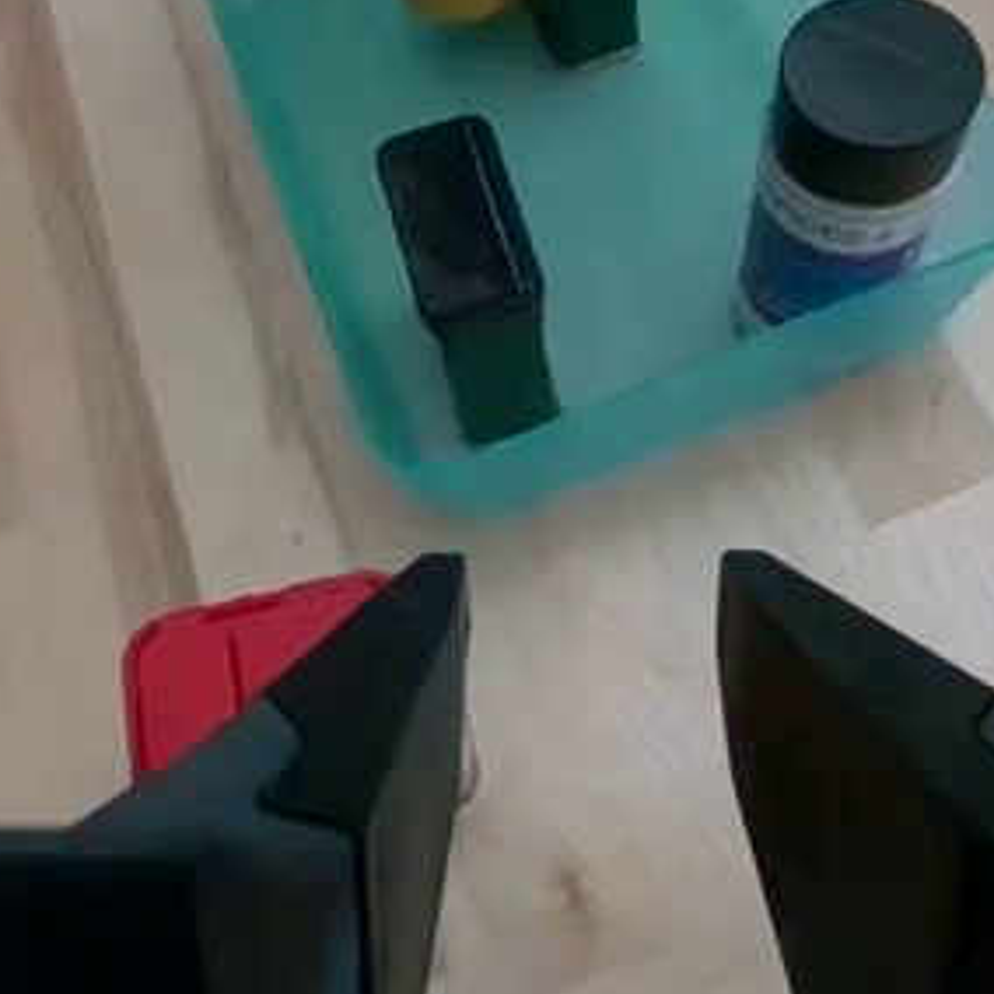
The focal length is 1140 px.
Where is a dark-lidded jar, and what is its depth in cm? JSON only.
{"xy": [883, 71], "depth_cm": 24.7}
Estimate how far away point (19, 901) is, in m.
0.036
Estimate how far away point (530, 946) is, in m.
0.287
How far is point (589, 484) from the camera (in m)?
0.335
